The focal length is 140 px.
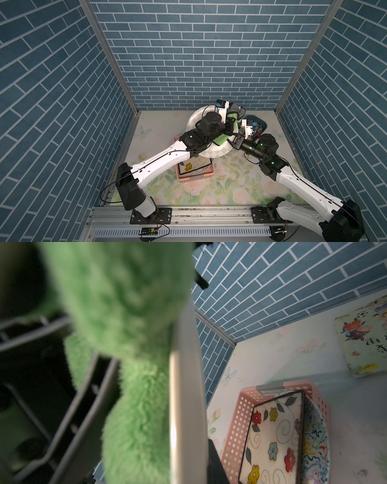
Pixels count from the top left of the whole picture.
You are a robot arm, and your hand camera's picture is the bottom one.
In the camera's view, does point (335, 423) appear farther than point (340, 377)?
No

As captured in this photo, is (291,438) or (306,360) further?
(306,360)

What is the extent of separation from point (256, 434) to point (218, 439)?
21.4 cm

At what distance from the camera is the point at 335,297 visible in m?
0.424

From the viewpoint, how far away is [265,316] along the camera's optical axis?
0.612m

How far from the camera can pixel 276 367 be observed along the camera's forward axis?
1.612 ft

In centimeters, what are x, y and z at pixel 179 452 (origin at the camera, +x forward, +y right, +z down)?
(5.6, -0.7, 3.3)

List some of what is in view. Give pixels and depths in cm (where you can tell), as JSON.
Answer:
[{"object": "plate", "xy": [186, 389]}, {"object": "round dish", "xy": [315, 441], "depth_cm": 23.1}, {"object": "blue brick wall", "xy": [272, 284], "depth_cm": 48.1}, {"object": "rectangular dish", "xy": [274, 434], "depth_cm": 31.3}, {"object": "fluffy green cloth", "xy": [130, 325]}, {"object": "pink perforated basket", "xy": [237, 430], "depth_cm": 41.3}]

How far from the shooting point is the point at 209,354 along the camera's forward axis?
83.2cm

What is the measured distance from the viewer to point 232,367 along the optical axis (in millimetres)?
753

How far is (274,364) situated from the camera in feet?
1.662

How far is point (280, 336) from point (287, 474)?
466 millimetres

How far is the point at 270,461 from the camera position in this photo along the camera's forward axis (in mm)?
292

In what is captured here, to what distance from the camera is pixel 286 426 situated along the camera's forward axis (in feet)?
0.944

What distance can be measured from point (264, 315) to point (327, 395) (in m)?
0.404

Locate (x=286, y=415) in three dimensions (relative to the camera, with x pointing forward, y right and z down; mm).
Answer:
(298, 200, 98)

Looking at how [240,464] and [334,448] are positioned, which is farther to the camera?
[240,464]

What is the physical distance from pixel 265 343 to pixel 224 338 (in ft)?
0.958
